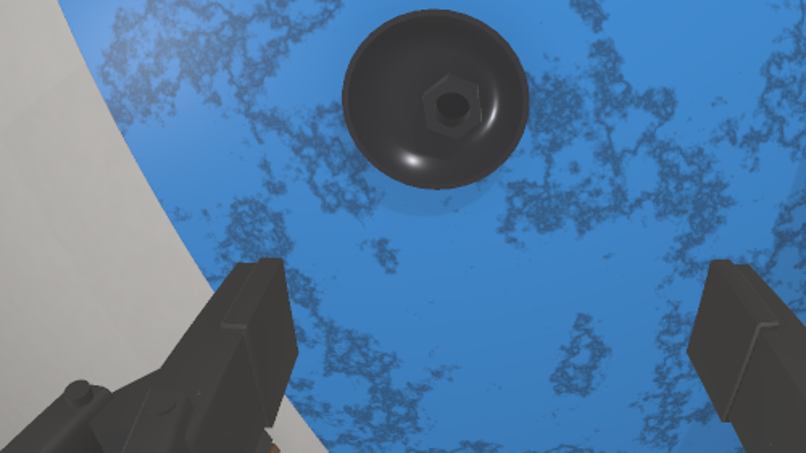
Operator: Give the up/down error between the gripper's forward axis and the bowl at column 413, row 70, measured in the wrist camera view. Give it in cm.
Robot: 1.8 centimeters up
Operator: side-to-side offset of the bowl at column 413, row 70 from fingertips
Give it in cm.
Robot: 2.9 centimeters left
Operator: Is point column 635, row 128 on the left or right of the gripper as seen in the photo?
Robot: right
Operator: Along the gripper's pointing direction, how far is the fingertip plane from the bowl at column 413, row 70, in cm?
Robot: 17.3 centimeters
